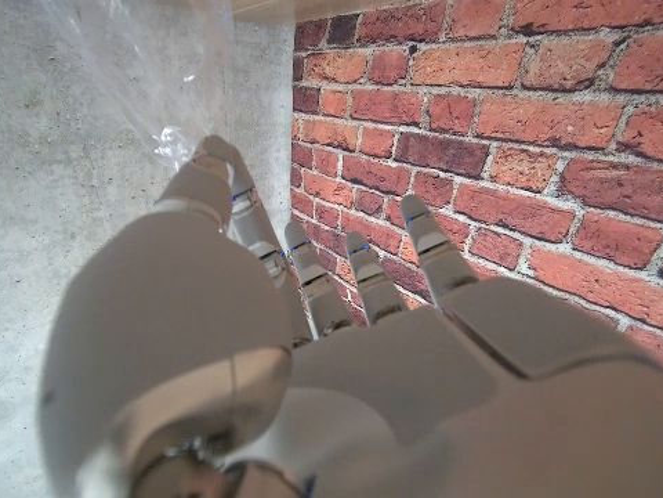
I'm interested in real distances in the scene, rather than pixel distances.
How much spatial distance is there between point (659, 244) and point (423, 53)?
451mm

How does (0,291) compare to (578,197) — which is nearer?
(578,197)

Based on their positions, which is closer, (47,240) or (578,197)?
(578,197)

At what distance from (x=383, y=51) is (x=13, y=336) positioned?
39.64 inches

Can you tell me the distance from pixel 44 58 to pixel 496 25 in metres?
0.808

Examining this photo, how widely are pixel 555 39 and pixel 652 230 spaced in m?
0.277

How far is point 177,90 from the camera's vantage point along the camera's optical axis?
28.60 inches

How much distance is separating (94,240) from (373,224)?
2.262 ft

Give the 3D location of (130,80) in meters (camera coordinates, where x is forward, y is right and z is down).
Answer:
(0.649, -0.453, -0.346)

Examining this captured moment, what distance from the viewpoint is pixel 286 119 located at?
98.9cm

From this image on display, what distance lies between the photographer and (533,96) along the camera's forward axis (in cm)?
51.9

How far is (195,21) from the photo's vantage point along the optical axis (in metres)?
0.711

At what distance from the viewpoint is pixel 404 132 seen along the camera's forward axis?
0.677 meters

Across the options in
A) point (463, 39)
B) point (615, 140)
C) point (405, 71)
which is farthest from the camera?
point (405, 71)

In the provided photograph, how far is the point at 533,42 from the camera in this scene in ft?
1.653

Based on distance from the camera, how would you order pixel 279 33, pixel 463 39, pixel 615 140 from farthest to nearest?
pixel 279 33
pixel 463 39
pixel 615 140

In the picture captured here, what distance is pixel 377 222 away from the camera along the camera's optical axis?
782mm

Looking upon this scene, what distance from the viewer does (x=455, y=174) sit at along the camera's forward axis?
0.628 metres

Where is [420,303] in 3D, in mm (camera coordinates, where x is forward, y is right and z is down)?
(764, 208, 121)

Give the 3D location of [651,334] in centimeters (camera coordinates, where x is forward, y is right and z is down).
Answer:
(50.2, 45.7, 11.4)

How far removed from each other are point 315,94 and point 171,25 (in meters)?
0.363

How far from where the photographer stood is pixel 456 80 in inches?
23.10

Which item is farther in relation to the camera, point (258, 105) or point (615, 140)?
point (258, 105)
